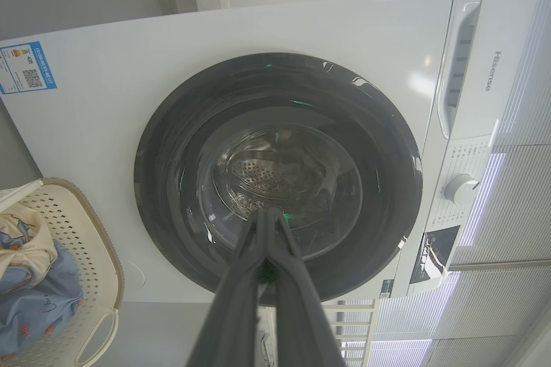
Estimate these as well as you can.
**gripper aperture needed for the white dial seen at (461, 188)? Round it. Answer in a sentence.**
The physical width of the white dial seen at (461, 188) comes out to 5 centimeters.

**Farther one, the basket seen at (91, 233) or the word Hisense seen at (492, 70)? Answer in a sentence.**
In terms of distance to the camera, between the basket seen at (91, 233) and the word Hisense seen at (492, 70) the larger belongs to the basket.

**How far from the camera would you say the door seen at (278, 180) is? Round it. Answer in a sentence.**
Along the camera's viewing axis, the door seen at (278, 180) is 49 centimeters out.

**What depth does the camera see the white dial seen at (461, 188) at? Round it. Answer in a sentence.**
From where the picture was taken, the white dial seen at (461, 188) is about 43 centimeters away.

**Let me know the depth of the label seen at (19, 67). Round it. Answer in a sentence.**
Seen from the camera, the label seen at (19, 67) lies at a depth of 38 centimeters.

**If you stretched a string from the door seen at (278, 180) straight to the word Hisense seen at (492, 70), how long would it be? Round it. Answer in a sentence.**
From the door seen at (278, 180) to the word Hisense seen at (492, 70) it is 36 centimeters.

